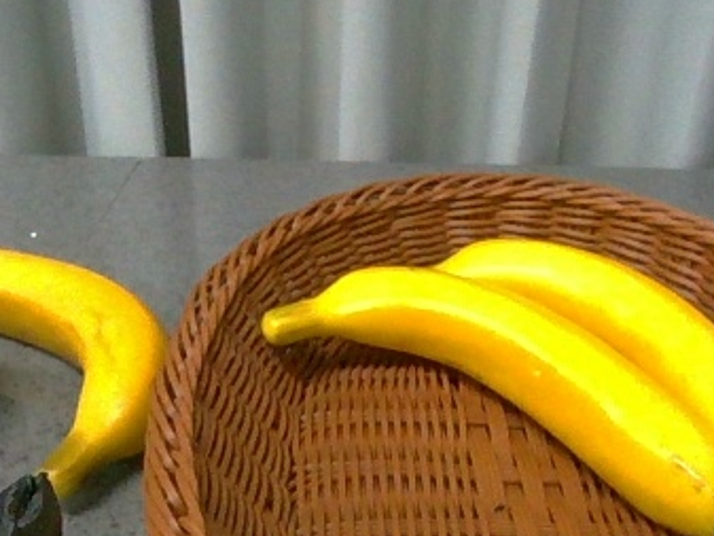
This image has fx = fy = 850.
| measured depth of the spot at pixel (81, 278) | 38.4 cm |
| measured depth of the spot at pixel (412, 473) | 32.1 cm |
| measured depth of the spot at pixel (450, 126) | 66.9 cm |
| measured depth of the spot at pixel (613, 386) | 31.6 cm |
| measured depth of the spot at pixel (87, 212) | 54.2 cm |
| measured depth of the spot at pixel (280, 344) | 35.4 cm |
